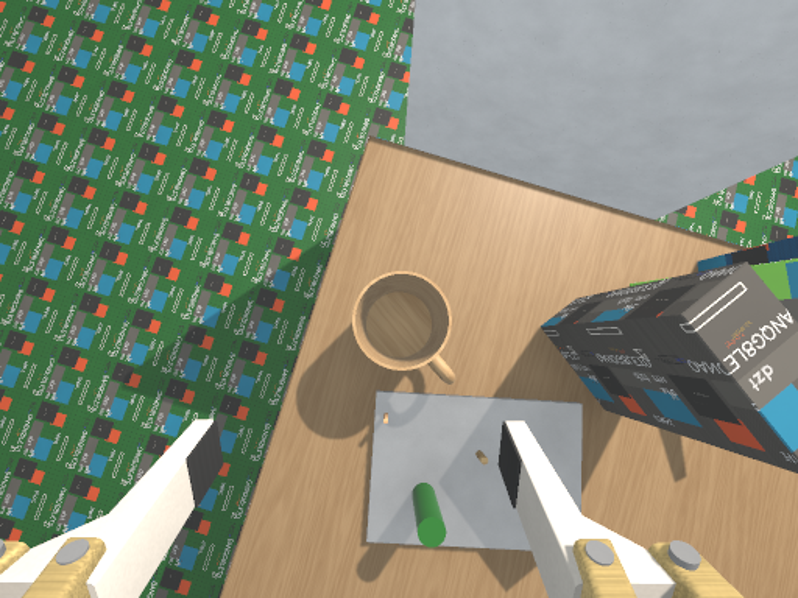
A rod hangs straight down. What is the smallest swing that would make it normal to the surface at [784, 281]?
58 deg
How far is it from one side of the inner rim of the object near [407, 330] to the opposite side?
7.0 cm
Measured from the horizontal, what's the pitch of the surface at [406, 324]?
0 deg
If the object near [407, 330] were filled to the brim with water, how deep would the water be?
8.9 cm
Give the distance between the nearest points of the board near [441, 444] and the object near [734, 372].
1.6 cm
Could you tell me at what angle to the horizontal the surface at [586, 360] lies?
90 deg
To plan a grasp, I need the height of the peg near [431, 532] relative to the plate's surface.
6.9 cm
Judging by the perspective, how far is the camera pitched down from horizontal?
84 deg
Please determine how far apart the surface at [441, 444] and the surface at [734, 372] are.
23.1 cm
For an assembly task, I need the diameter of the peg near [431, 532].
2.1 cm
